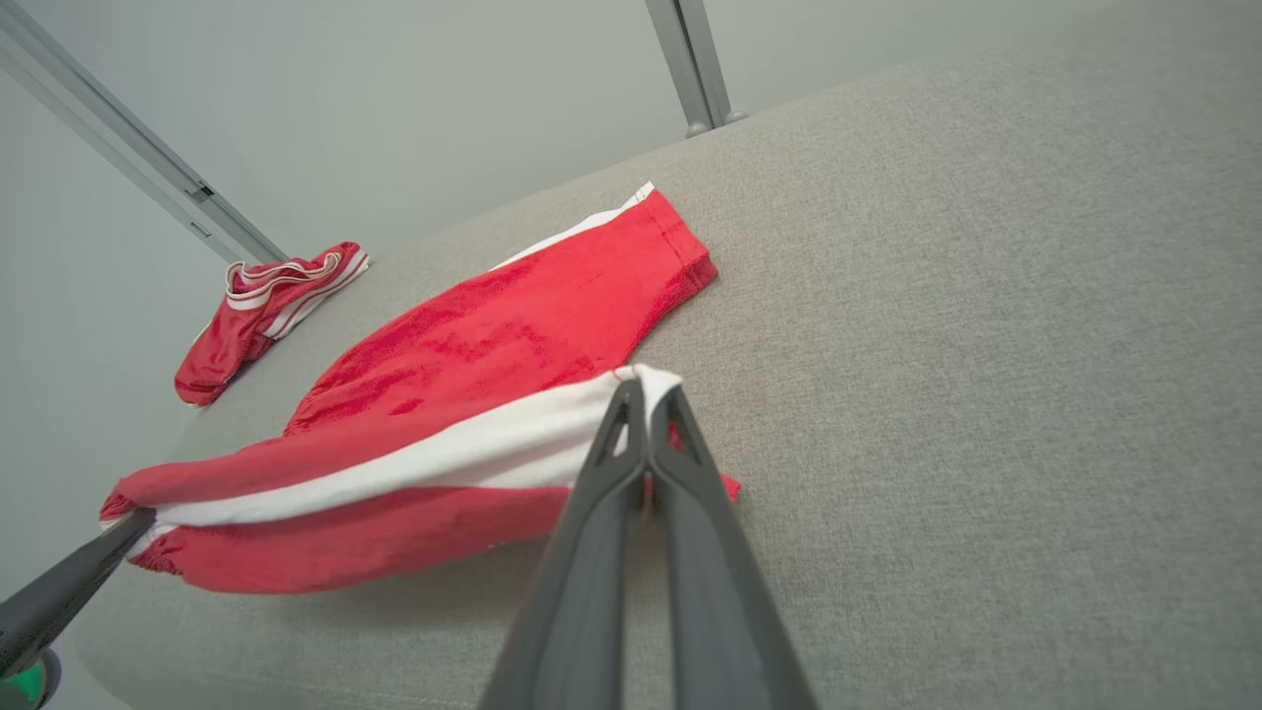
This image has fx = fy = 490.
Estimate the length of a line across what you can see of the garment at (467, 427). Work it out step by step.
True size ≈ 30.4 cm
Edge pixels: (201, 585), (699, 290)
Size in the image = sqrt((699 - 201)^2 + (585 - 290)^2) = 579 px
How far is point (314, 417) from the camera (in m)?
0.359
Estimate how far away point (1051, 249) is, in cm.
23.3
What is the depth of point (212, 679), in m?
0.313
